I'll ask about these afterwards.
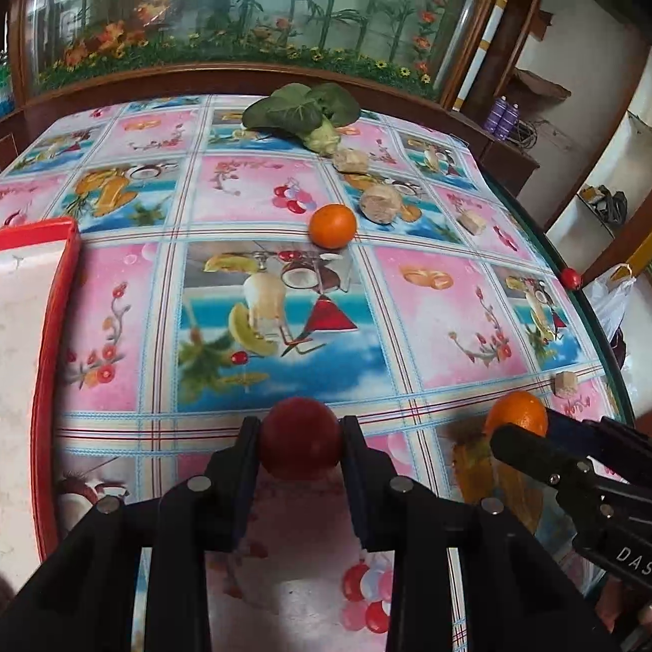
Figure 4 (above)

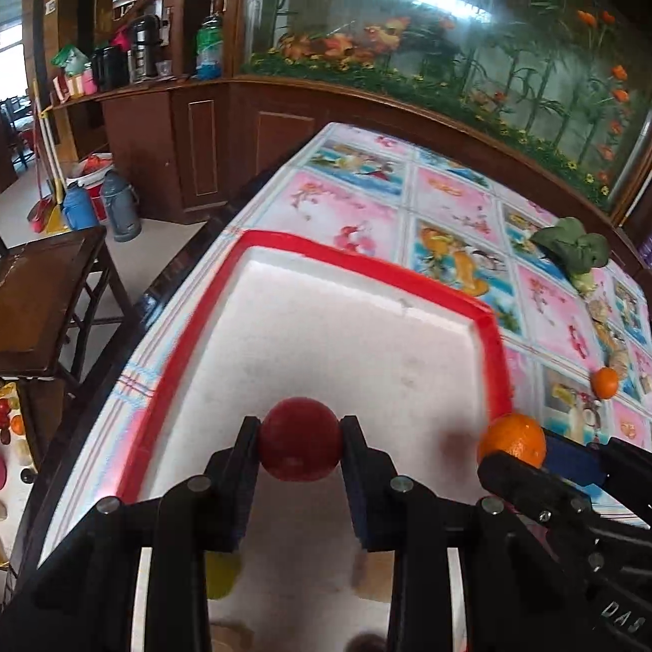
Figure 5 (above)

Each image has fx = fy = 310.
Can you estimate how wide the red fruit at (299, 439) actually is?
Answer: 29 millimetres
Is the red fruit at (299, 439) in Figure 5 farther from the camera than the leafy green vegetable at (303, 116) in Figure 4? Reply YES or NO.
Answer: NO
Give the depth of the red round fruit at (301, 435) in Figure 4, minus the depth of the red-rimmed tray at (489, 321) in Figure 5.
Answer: -100 millimetres
